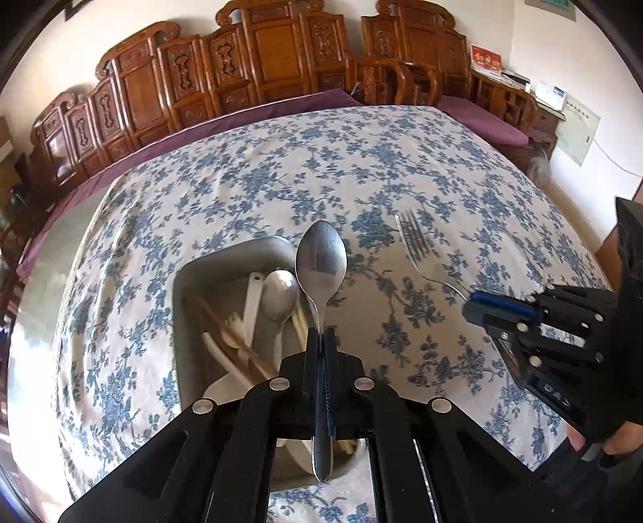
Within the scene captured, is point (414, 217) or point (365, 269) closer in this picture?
point (365, 269)

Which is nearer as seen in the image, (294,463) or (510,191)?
(294,463)

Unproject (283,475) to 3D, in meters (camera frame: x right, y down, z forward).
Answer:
(-0.032, 0.168, 0.153)

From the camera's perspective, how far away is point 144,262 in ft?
0.974

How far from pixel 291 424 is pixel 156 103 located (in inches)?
55.90

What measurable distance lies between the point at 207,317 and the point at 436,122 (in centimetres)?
66.6

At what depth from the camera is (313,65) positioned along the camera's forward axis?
0.887m

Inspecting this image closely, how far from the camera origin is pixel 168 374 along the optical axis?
20.7cm

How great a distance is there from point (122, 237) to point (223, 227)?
0.697ft

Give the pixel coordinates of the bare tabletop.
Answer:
[52,258]

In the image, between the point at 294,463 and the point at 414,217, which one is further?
the point at 414,217

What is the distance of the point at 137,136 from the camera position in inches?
34.42

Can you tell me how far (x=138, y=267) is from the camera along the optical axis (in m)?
0.293

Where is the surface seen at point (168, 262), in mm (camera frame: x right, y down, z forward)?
(-208, -16, 292)

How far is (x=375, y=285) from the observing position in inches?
10.02

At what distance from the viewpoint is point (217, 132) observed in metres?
0.797

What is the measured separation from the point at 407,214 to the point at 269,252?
0.625 ft

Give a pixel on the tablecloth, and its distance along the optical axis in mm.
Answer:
(402, 169), 369 mm

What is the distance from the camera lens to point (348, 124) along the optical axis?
1.603 feet
